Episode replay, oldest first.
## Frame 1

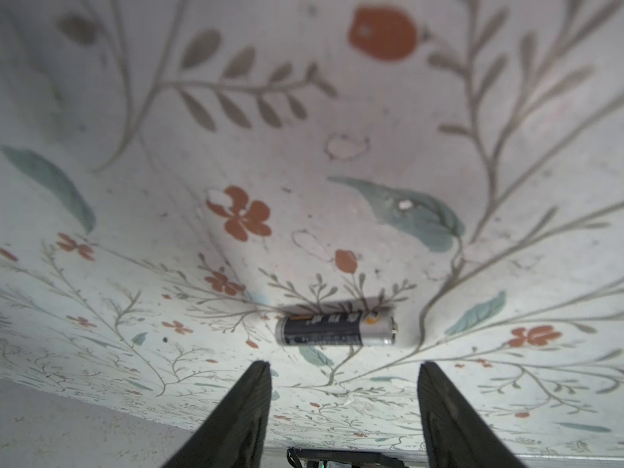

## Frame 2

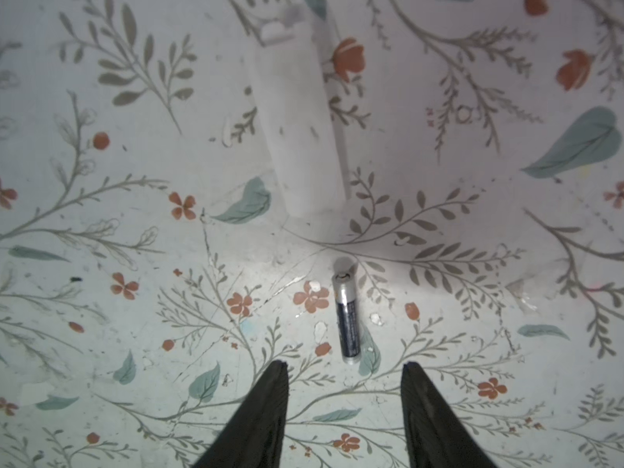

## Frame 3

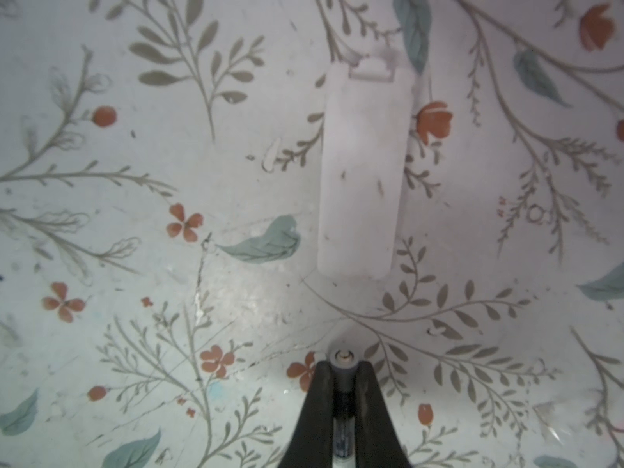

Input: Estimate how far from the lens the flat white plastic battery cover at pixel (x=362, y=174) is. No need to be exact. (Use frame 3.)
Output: Approx. 8 centimetres
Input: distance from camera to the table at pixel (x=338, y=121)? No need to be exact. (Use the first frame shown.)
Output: Approx. 5 centimetres
